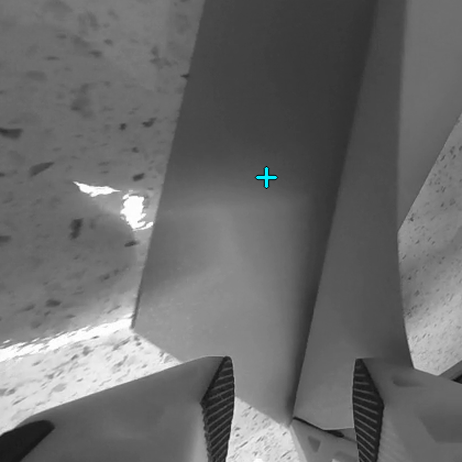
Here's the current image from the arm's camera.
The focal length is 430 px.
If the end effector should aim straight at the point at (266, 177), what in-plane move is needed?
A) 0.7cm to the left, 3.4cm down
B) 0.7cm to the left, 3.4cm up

B

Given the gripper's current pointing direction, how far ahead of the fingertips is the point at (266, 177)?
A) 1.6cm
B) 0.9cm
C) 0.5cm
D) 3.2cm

D

